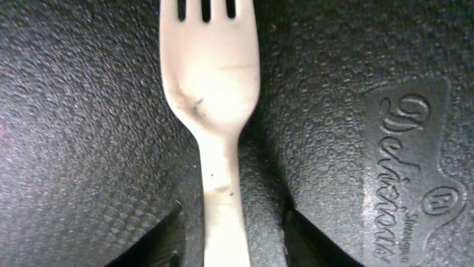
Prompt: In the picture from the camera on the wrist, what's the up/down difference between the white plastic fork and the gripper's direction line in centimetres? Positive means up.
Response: 6.4

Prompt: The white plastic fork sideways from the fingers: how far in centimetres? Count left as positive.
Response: 0.7

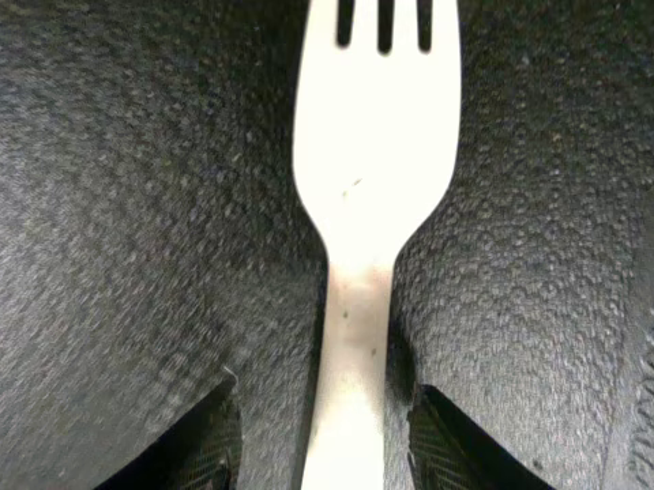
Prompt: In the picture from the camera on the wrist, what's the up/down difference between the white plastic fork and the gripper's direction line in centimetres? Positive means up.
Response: 5.8

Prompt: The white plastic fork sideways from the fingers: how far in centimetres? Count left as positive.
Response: -0.9

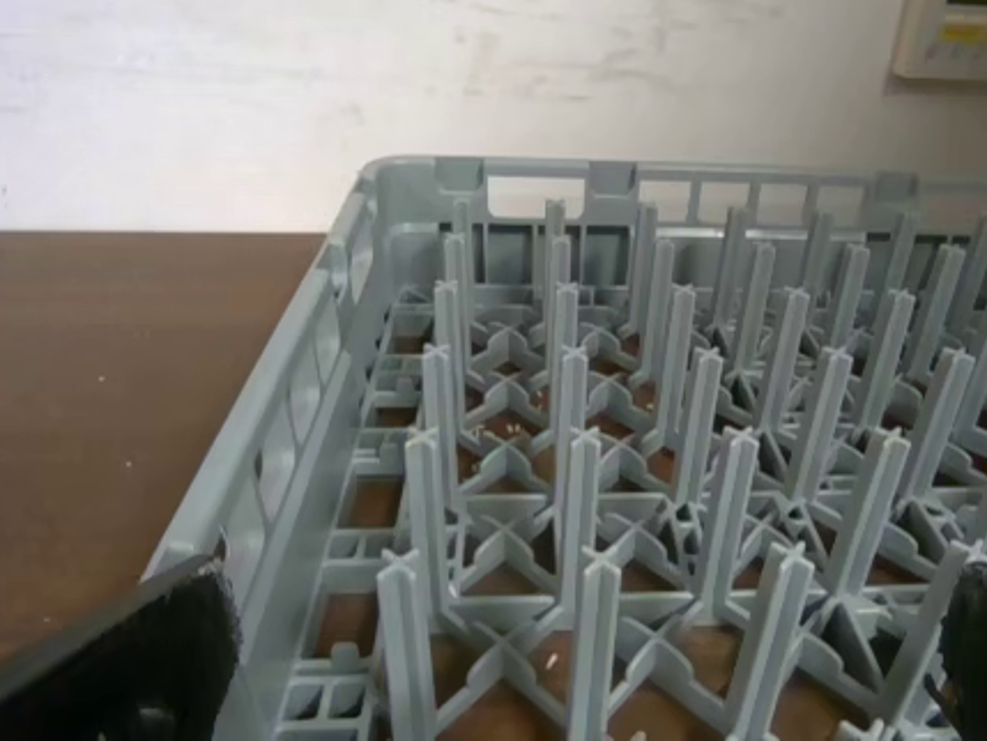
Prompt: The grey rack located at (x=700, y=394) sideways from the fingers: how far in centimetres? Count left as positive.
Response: -4.4

